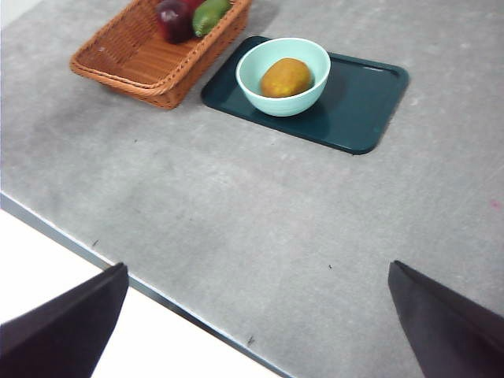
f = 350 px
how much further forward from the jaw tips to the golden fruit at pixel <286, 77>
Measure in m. 0.375 m
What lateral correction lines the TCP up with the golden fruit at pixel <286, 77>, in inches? 1.4 in to the right
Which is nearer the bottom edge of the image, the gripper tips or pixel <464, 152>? the gripper tips
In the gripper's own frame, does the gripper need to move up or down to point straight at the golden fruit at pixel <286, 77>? up
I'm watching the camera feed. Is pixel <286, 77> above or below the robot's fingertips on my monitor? above
